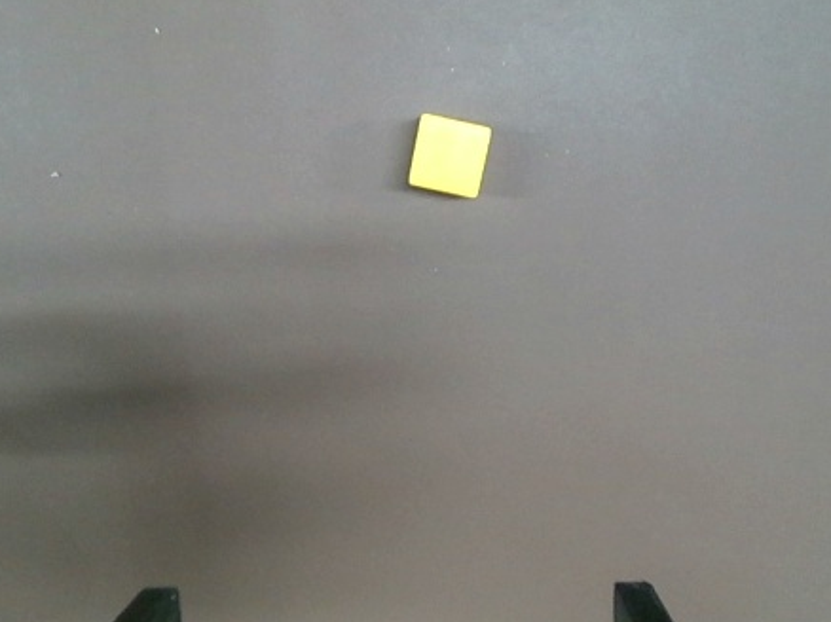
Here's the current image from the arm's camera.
true width of the yellow block = 5 centimetres
the yellow block distance to camera = 51 centimetres
